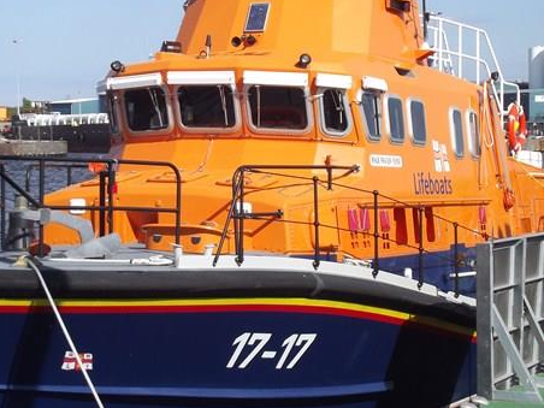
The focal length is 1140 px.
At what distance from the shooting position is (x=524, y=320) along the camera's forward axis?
9.38 meters

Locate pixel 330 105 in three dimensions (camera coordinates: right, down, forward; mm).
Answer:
(478, -809, 9373)

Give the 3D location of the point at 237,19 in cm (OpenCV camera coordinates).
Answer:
(-31, -166, 1027)

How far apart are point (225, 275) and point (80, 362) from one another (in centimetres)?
110

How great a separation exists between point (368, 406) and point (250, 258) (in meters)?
1.86

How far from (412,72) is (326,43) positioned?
94 centimetres

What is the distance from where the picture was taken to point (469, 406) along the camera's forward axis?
841 cm

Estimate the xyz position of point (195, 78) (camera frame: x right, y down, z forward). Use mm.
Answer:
(-630, -1033, 9396)

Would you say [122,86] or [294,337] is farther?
[122,86]

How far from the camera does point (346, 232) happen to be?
9.05 m

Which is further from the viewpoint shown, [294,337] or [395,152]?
[395,152]

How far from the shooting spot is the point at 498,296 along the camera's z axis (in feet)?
29.0

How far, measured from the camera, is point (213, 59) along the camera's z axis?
951 cm

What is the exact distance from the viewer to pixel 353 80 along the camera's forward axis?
30.6 feet

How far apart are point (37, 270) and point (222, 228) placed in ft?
6.19

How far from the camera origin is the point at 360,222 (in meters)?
9.18

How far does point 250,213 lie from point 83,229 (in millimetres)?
1354

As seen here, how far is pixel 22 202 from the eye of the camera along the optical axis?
8.03 metres

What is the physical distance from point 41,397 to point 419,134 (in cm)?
434

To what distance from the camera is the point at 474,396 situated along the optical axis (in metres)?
8.63

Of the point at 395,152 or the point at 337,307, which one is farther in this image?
the point at 395,152
